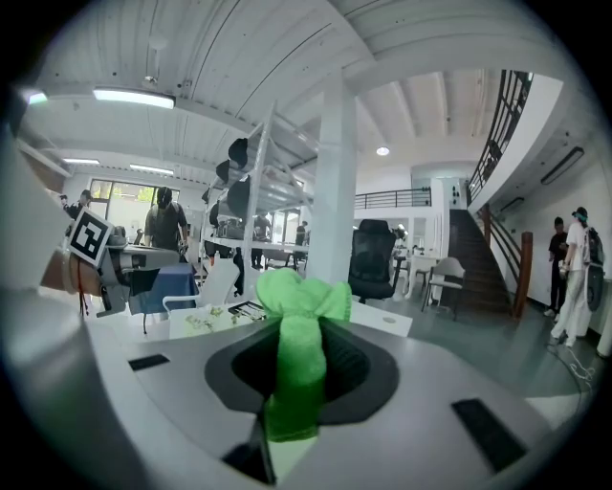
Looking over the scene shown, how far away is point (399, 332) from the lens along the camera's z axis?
0.436 metres

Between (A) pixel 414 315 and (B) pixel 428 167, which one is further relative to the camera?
(B) pixel 428 167

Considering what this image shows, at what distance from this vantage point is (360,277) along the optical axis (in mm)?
1580

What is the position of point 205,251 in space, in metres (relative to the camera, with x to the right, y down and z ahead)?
(-1.783, 0.110, 2.177)

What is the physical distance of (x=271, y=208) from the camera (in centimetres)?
156.0

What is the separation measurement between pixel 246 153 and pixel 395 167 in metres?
6.533

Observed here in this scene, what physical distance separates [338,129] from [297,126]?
31.2 cm

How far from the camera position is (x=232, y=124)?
1602 millimetres

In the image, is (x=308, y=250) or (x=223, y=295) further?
(x=308, y=250)

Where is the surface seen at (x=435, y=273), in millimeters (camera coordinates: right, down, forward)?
(1888, 421, 1700)

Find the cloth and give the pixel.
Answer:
[295, 356]

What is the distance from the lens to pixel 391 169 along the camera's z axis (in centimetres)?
528.5

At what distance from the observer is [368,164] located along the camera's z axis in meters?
5.787

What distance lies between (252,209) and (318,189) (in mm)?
494

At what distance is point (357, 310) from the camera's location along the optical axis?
0.640 meters

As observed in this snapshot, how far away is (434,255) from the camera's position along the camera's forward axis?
2003 mm

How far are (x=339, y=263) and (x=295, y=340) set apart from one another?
2.976 ft

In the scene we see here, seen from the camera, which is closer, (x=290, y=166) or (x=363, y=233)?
(x=290, y=166)
